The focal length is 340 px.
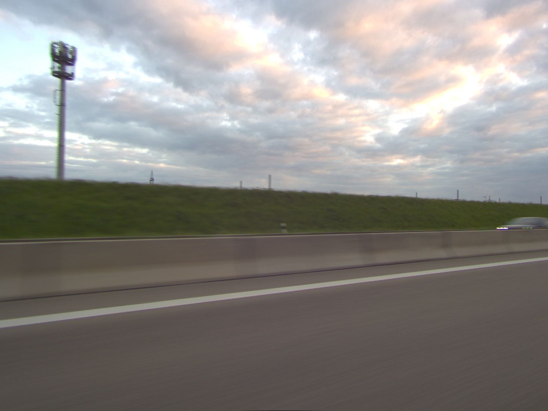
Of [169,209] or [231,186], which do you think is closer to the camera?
[169,209]

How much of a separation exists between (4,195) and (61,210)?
3.93 m

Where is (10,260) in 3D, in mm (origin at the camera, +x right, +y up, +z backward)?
(-4031, -814, -5278)

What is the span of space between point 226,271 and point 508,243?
11.1 meters

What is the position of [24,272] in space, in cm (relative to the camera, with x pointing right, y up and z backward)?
(-386, -100, -533)

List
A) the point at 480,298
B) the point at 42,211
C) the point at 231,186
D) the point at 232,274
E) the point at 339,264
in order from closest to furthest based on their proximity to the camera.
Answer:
the point at 480,298, the point at 232,274, the point at 339,264, the point at 42,211, the point at 231,186

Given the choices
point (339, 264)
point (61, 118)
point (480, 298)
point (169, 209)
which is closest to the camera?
point (480, 298)

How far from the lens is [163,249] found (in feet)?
20.8

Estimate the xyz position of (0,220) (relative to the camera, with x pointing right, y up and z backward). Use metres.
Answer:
(-17.94, -0.95, -22.63)

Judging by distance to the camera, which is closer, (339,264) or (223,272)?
(223,272)

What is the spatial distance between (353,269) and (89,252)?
5717 mm

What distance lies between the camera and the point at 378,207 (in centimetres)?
4261

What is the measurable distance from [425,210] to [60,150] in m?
69.6

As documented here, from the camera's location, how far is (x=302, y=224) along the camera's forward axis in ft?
111

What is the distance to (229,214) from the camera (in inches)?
1222

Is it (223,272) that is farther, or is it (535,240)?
(535,240)

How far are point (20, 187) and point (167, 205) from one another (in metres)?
10.7

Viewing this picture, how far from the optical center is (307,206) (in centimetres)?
3701

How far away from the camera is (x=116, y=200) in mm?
28270

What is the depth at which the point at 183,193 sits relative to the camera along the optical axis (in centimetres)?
3200

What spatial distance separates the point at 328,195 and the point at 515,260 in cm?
3100

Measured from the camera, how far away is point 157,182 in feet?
111

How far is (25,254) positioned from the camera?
5.35m
